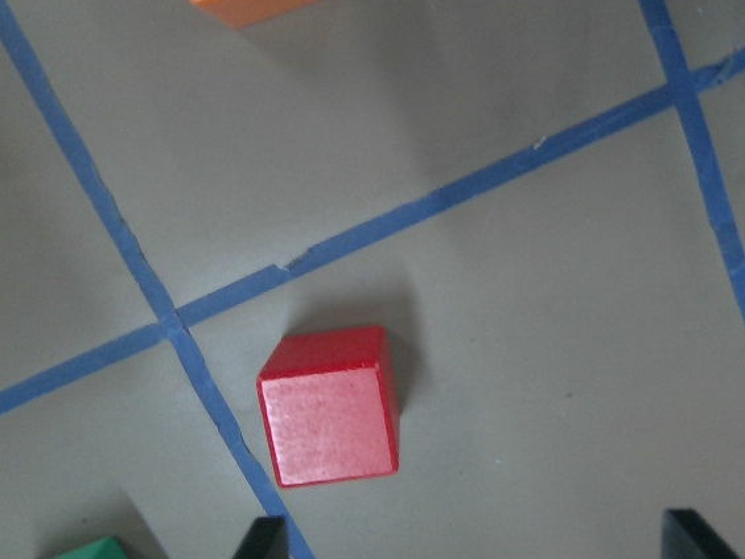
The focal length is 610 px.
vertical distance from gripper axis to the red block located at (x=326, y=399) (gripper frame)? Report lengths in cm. up by 1.3 cm
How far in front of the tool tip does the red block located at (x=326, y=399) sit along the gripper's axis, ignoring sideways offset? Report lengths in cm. about 7.7 cm
